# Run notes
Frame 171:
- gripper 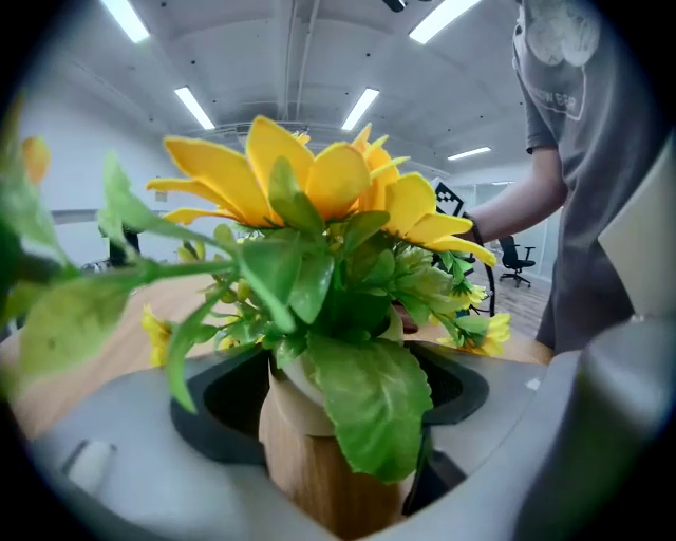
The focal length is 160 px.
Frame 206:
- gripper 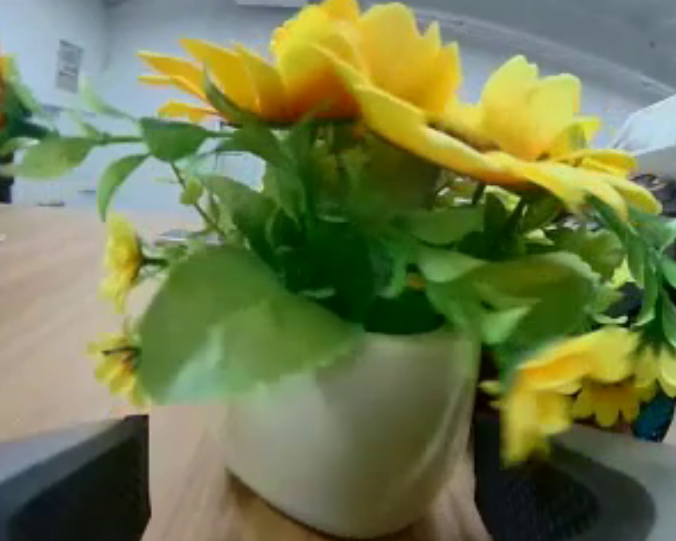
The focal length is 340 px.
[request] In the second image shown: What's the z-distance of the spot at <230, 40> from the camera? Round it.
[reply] 340cm
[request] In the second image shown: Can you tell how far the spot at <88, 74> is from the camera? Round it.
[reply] 312cm
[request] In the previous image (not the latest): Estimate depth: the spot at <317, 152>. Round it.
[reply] 342cm
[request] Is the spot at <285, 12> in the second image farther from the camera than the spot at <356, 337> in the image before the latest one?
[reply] yes
